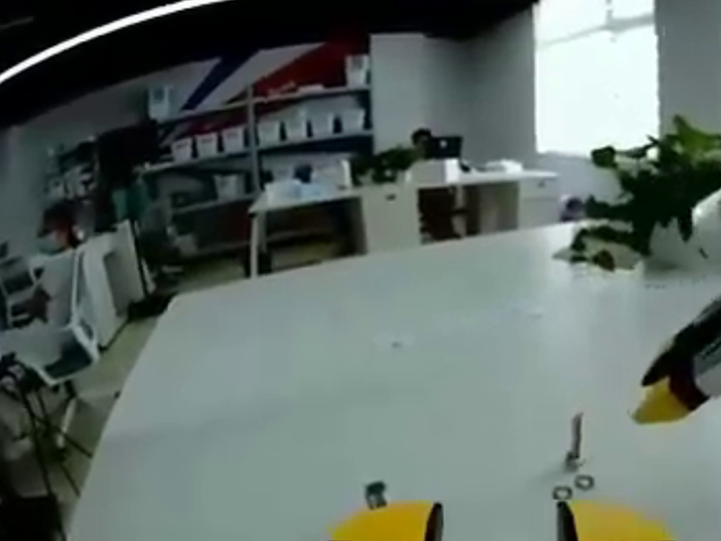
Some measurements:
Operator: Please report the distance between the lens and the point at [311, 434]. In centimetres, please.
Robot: 49.2 centimetres
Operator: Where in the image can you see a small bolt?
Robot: [373, 494]
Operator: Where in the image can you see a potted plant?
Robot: [661, 187]
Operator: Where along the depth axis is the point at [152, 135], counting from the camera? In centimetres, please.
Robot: 368.6 centimetres
